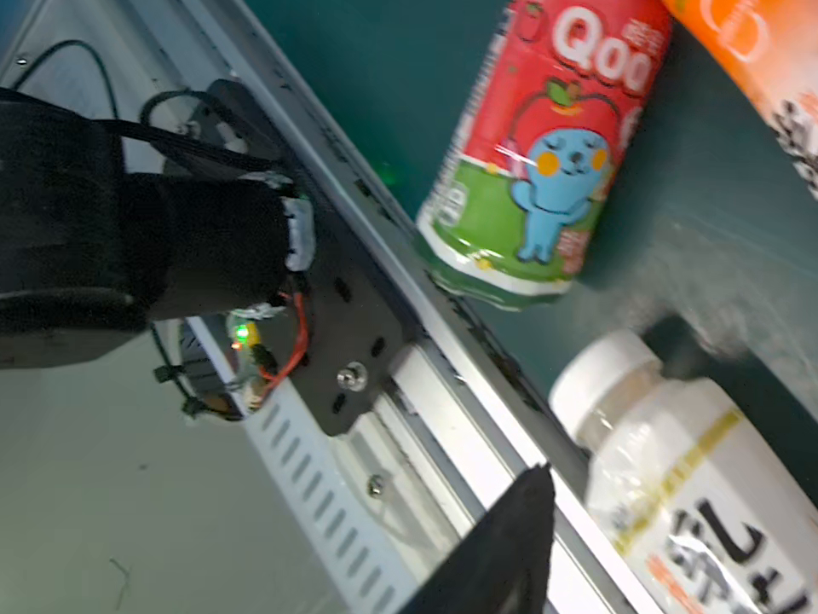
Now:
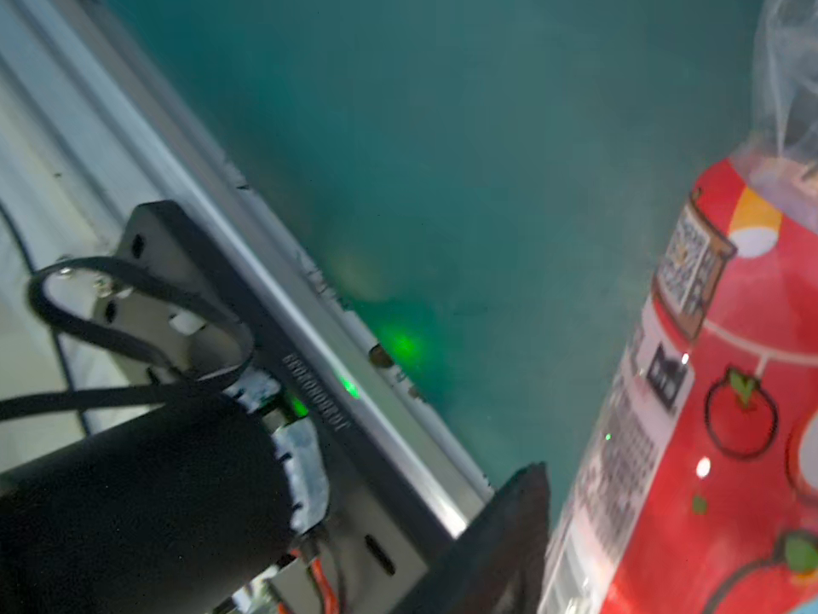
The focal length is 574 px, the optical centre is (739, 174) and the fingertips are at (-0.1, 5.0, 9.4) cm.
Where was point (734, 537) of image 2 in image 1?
[523, 81]
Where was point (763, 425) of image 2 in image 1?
[538, 23]
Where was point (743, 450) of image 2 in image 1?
[530, 37]
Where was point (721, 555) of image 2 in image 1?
[518, 92]
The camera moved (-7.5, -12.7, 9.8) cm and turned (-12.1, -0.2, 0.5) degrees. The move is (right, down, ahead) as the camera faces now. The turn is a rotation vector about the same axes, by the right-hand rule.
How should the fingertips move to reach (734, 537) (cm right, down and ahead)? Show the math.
In image 1: (523, 81)
Lens distortion: small
With the camera's turn undone = (523, 81) rotated by (12.1, 0.2, -0.5) degrees = (511, -48)
Shift in y = -48 - 537 = -585 px
Pixels from centre = -48 - 174 = -222 px
Depth = (focal length * move down - pixels from centre * move ahead) / shift = (574 * (-12.7) - (-222) * 9.8) / (-585) = (-7289.8 - (-2175.6)) / (-585) = -5114.2 / (-585) = 8.7 cm
Right of the camera: about -0.1 cm
Down from the camera: about 5.2 cm
Offset = (right, down, depth) - fingertips = (-0.1, 5.2, 8.7) - (-0.1, 5.0, 9.4) = (0.0, 0.2, -0.7) cm
Would closing now pinch that exact spot? yes
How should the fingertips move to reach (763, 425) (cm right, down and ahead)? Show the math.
In image 1: (538, 23)
Lens distortion: small
With the camera's turn undone = (538, 23) rotated by (12.1, 0.2, -0.5) degrees = (522, -114)
Shift in y = -114 - 425 = -539 px
Pixels from centre = -114 - 174 = -288 px
Depth = (focal length * move down - pixels from centre * move ahead) / shift = (574 * (-12.7) - (-288) * 9.8) / (-539) = (-7289.8 - (-2822.4)) / (-539) = -4467.4 / (-539) = 8.3 cm
Right of the camera: about 0.3 cm
Down from the camera: about 3.4 cm
Offset = (right, down, depth) - fingertips = (0.3, 3.4, 8.3) - (-0.1, 5.0, 9.4) = (0.4, -1.6, -1.1) cm
Would closing now pinch that exact spot? no
